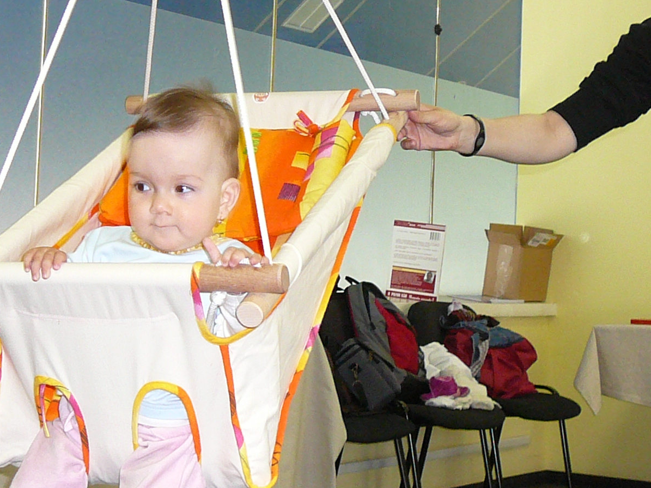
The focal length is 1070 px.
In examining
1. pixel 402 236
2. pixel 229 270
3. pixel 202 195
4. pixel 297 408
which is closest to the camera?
pixel 229 270

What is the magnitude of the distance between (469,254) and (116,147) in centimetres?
415

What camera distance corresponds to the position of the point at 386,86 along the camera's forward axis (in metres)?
5.68

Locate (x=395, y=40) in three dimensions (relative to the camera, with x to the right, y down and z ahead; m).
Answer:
(0.34, -1.01, 5.37)

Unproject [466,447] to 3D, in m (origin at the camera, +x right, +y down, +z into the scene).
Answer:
(0.64, 0.93, 5.03)

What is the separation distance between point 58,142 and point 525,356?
2191mm

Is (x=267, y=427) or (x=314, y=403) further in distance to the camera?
(x=314, y=403)

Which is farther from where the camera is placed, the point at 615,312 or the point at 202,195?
the point at 615,312

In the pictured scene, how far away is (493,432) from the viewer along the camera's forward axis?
432 centimetres

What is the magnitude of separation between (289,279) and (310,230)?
0.58 ft

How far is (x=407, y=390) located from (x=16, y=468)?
1.88 meters

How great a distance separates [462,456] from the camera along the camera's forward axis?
16.5 feet

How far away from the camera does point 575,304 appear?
5613 millimetres

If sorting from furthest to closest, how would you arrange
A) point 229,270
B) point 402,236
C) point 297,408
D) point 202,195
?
point 402,236
point 297,408
point 202,195
point 229,270

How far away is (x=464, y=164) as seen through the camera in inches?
222

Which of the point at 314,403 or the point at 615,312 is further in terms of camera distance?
the point at 615,312

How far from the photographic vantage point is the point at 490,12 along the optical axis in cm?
585

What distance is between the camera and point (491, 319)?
4.70m

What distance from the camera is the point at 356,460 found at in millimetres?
4274

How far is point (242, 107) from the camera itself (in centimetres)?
122

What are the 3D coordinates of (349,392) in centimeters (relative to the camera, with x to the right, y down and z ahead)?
(8, 51, 372)

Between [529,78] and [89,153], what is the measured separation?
3.01 meters

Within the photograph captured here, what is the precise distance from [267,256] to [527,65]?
486 centimetres
